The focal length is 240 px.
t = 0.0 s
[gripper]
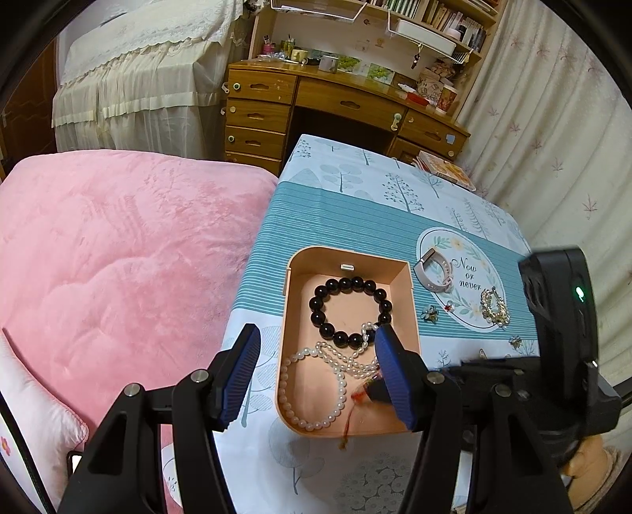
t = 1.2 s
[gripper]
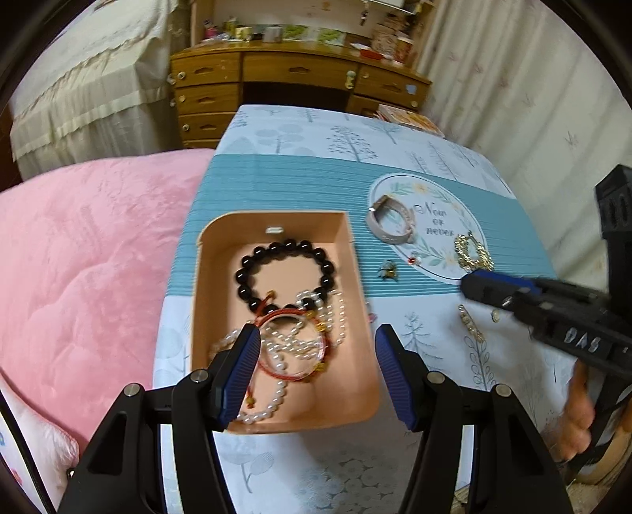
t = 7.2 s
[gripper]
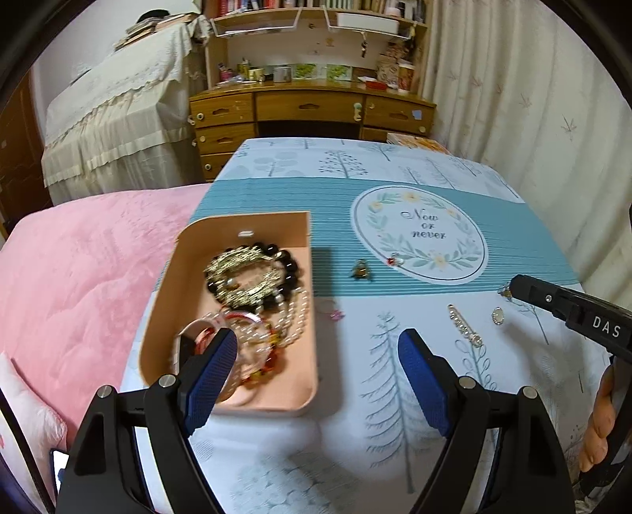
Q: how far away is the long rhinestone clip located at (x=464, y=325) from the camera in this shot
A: ~0.204 m.
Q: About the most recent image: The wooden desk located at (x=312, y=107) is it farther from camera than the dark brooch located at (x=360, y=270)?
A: Yep.
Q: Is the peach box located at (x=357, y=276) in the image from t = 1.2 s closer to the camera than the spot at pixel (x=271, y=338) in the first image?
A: Yep.
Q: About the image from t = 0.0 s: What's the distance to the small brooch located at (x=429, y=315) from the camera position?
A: ~0.276 m.
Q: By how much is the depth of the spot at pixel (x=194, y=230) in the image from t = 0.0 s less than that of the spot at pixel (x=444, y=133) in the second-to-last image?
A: 0.386 m.
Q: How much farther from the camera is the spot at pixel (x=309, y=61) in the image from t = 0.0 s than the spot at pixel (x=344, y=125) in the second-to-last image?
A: 0.571 m.
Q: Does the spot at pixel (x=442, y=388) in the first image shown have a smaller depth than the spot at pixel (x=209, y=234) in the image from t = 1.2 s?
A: Yep.
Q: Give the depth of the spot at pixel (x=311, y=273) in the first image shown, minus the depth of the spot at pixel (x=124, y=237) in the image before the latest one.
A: -0.093 m.
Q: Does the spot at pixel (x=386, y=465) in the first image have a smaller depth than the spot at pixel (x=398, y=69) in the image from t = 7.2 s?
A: Yep.
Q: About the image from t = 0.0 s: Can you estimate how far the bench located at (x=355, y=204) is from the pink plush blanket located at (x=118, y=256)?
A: ~0.464 m.
